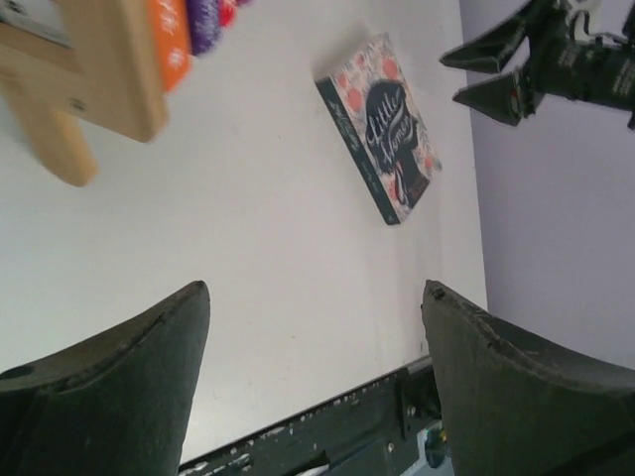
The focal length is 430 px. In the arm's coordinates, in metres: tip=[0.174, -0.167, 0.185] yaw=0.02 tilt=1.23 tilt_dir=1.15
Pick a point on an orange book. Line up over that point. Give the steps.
Orange book: pixel (170, 19)
Going straight down, the gripper lands at: (95, 295)
Offset right in the image ~ -0.035 m, after correcting for the viewing angle (in raw pixels, the point is right of the landing spot)
Offset up in the image ~ 0.107 m
Image right, in the arm's axes = (cos(yaw), sin(yaw)) = (cos(0.02), sin(0.02)) = (1.000, 0.020)
Image up, in the arm's axes = (-sin(yaw), cos(yaw)) = (-0.020, 1.000)
Move = offset right * image right + offset up * image up = -0.035 * (1.000, 0.020) + 0.107 * (-0.020, 1.000) = (-0.037, 0.106) m
Target = tip + move = (0.174, -0.167) + (-0.037, 0.106) = (0.137, -0.061) m
Distance to move = sqrt((-0.037)**2 + 0.106**2) = 0.112 m
Lined up before the move (within 0.02 m)? 0.112 >= 0.02, so no
